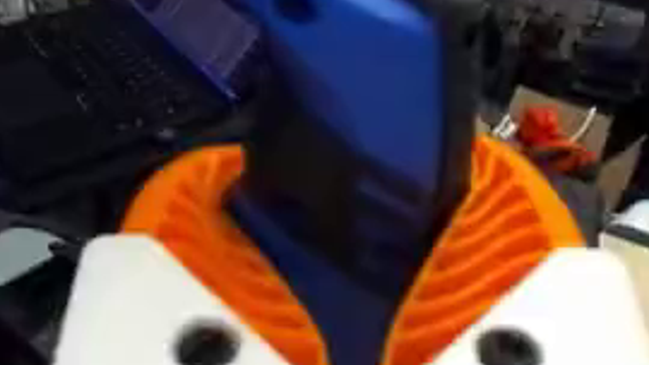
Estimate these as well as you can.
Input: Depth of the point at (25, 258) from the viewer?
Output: about 1.5 ft
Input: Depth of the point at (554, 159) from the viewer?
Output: about 4.0 ft
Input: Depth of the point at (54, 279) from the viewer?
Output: about 1.5 ft
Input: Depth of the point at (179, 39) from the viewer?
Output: about 3.7 ft
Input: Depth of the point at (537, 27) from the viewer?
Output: about 11.4 ft
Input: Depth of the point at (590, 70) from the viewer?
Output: about 10.6 ft
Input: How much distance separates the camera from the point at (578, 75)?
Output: about 10.4 ft
